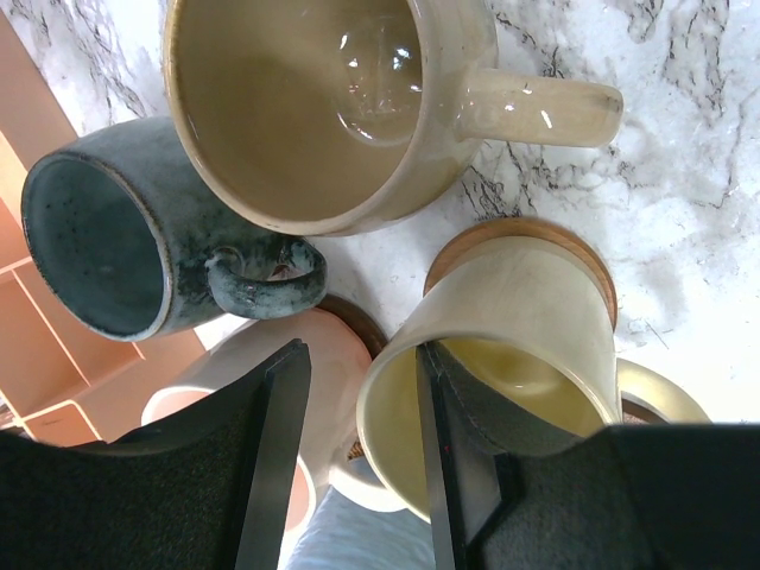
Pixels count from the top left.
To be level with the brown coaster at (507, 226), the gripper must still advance 74 millimeters.
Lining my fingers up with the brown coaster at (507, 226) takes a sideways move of 63 millimeters to the right.
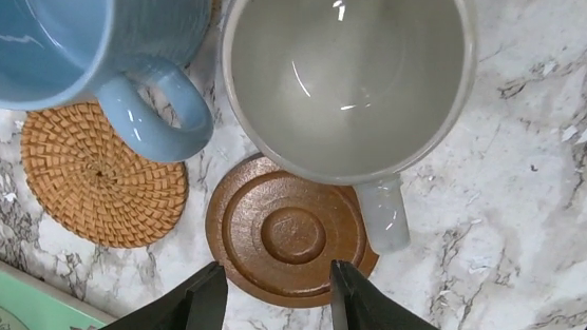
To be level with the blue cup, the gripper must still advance 125 millimeters.
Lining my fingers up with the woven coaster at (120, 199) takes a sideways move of 105 millimeters to the left.
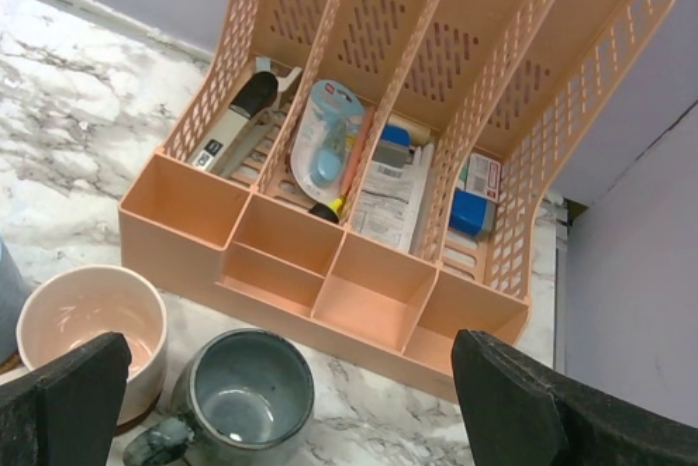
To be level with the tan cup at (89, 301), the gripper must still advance 149 millimeters.
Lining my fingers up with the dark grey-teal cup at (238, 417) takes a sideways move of 49 millimeters to the left.
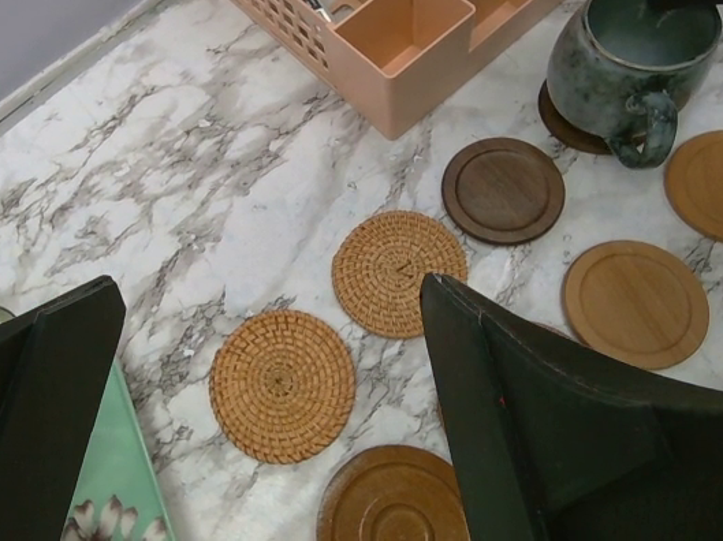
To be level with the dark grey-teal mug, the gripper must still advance 199 millimeters.
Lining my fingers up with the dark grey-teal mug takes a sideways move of 213 millimeters to the right.
